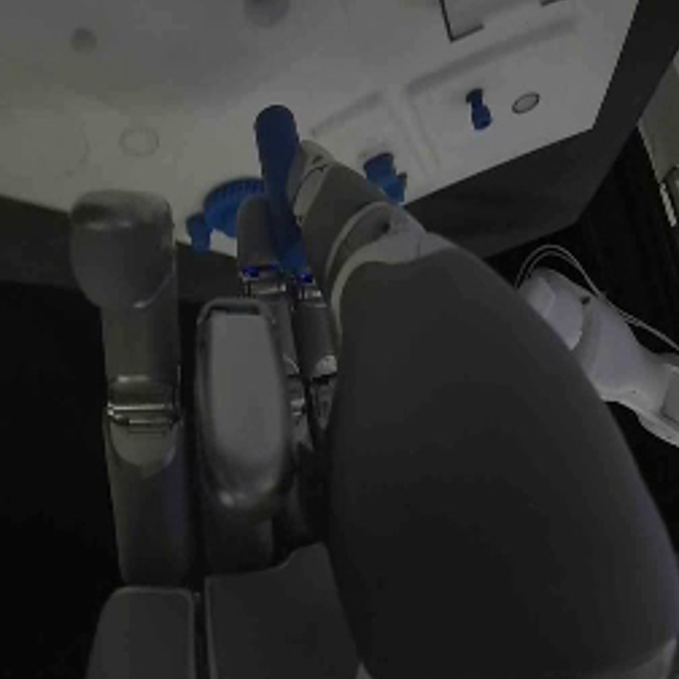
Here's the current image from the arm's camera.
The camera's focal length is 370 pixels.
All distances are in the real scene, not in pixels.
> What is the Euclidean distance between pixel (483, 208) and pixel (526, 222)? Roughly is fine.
That's roughly 17 cm.
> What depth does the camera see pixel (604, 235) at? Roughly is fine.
That's 113 cm.
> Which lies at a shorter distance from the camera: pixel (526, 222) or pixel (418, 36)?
It's pixel (418, 36).
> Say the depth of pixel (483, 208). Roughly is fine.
45 cm, roughly.
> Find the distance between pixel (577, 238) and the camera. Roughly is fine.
About 115 cm.
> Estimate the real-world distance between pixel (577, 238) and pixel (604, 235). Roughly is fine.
Best guess: 12 cm.
